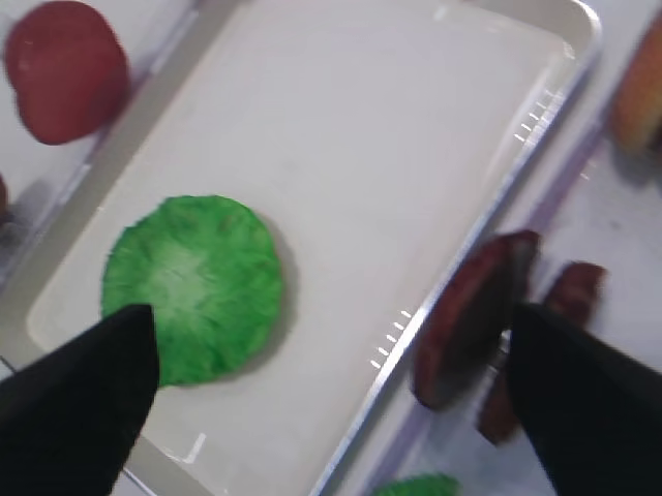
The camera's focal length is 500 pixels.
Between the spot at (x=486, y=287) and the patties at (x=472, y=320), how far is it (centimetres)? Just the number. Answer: 1.5
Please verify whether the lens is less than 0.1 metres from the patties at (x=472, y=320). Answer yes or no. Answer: no
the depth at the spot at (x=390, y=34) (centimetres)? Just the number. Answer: 33.9
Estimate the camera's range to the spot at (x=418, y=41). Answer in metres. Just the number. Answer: 0.333
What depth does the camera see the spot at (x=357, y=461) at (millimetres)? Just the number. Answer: 288
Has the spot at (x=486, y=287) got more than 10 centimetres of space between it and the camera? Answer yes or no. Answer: yes
